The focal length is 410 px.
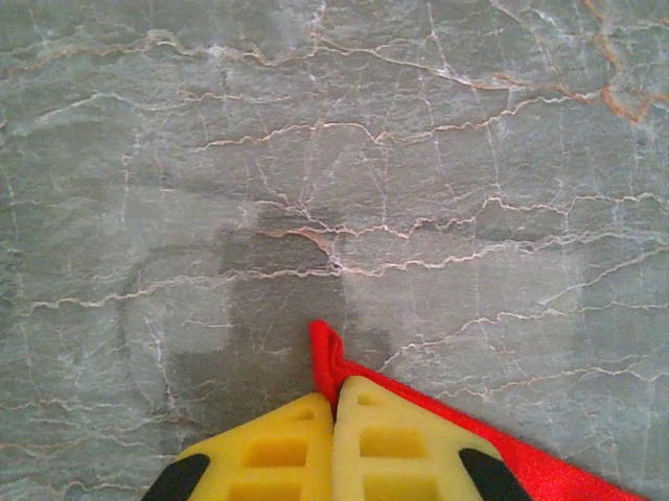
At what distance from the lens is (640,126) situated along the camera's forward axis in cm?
10.7

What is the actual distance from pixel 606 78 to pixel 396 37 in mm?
57

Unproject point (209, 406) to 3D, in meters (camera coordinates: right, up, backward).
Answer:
(-0.028, -0.036, -0.095)

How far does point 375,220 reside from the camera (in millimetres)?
99

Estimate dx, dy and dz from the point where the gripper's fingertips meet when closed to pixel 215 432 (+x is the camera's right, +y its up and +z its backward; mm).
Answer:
(-28, -7, -1)

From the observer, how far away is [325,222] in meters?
0.098

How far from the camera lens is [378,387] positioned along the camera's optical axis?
88 mm

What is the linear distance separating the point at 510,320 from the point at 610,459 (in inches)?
1.82

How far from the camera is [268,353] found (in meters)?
0.096

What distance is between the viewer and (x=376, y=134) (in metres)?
0.099

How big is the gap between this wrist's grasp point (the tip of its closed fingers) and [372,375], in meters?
0.011

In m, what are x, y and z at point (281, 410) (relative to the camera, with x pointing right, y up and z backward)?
(-0.009, -0.031, -0.079)

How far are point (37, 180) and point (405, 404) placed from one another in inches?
3.64

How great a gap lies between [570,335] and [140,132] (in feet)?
0.382

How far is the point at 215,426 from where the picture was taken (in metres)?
0.095

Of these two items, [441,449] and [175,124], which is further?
[175,124]

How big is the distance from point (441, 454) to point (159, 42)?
0.102 m

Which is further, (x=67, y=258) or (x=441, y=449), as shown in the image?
(x=67, y=258)

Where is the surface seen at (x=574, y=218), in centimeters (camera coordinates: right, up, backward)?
(6.3, 0.8, -10.5)

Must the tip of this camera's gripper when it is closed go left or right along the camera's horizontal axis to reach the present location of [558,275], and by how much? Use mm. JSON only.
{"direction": "right", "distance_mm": 58}

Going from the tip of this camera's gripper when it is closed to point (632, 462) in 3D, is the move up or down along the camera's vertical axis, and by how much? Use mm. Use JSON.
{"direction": "down", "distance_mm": 21}

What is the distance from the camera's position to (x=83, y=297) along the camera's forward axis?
9.2 cm

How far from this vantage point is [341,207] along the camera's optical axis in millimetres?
98

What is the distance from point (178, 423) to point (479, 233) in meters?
0.085
